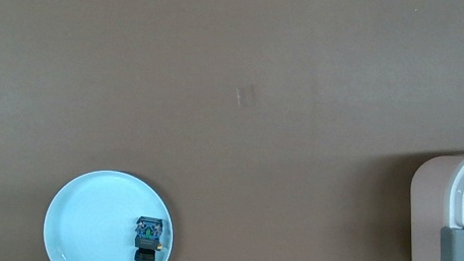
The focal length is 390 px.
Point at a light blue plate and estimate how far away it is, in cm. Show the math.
Pixel: (94, 211)
Edges: (44, 234), (172, 234)
Apparent size = 172 − 44 = 128 px
Actual size ≈ 18.4 cm
Depth = focal length × actual size / apparent size = 390 × 18.4 / 128 = 56.1 cm
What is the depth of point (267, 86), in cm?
55.7
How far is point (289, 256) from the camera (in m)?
0.577
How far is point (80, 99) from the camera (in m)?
0.561
